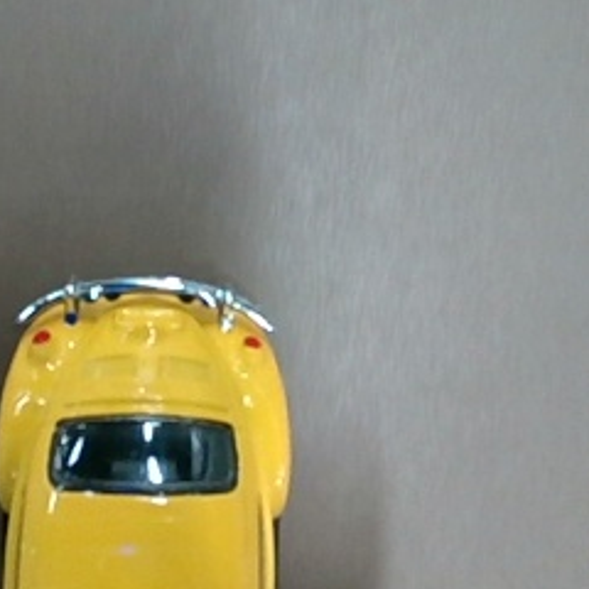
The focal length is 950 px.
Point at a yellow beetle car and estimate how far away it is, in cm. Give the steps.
Position in the image: (143, 452)
Opposite edges: (5, 578), (273, 583)
Span in the image = √((273 − 5)² + (583 − 578)²) = 268 px
Physical span ≈ 3.8 cm
Distance = focal length × physical span ÷ span in the image = 950 × 3.8 ÷ 268 = 13.5 cm
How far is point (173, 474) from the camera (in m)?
0.134
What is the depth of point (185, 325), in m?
0.143
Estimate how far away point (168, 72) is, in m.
0.156
